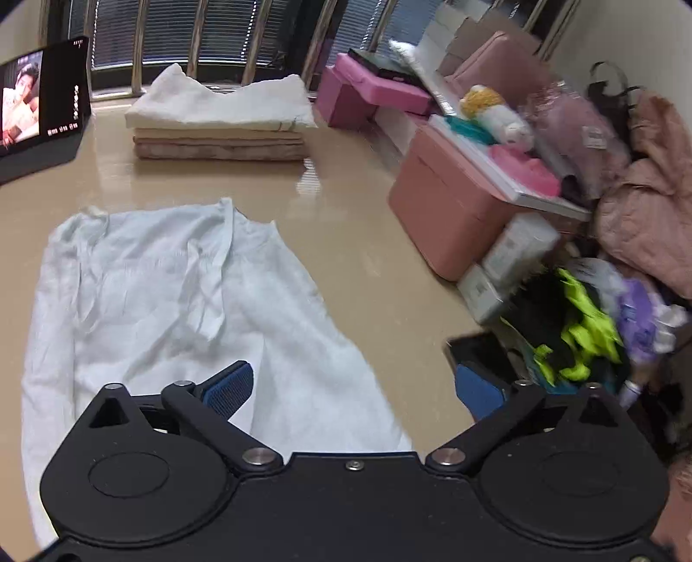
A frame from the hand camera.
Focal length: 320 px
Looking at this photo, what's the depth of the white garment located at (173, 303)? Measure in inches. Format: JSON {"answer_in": 9.6}
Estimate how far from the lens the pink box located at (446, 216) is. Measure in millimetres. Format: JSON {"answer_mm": 361}
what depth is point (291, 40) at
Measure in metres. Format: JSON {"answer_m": 0.591}
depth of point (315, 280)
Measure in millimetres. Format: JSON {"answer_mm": 331}
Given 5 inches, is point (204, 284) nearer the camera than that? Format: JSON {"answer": false}
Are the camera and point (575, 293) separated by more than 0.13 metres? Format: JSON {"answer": true}
